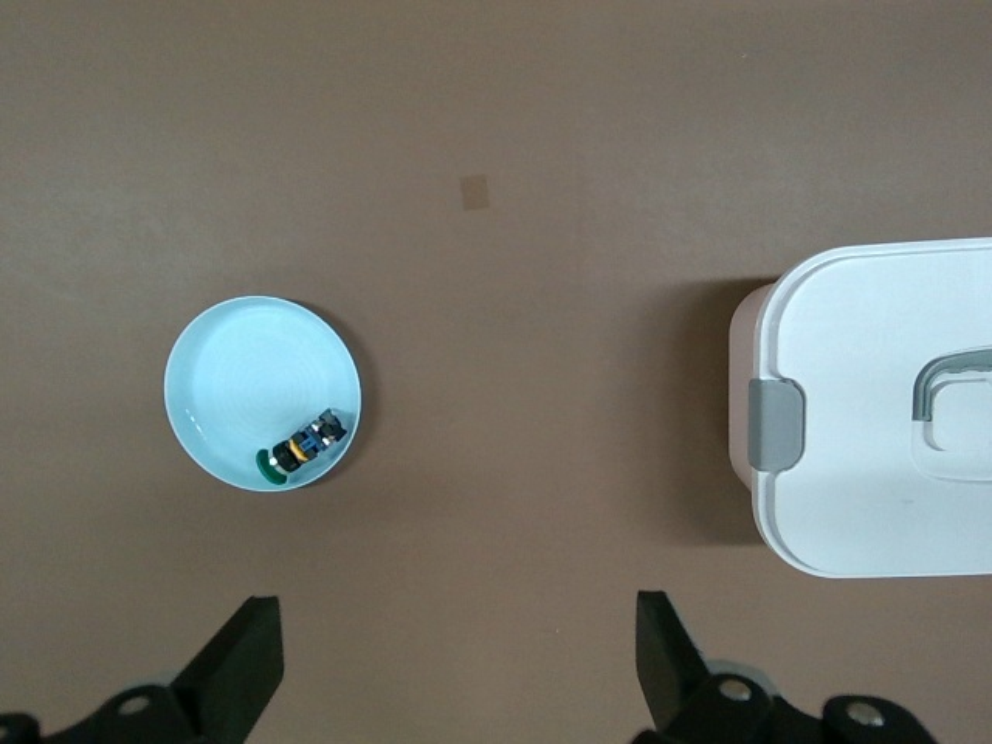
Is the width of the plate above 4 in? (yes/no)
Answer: Yes
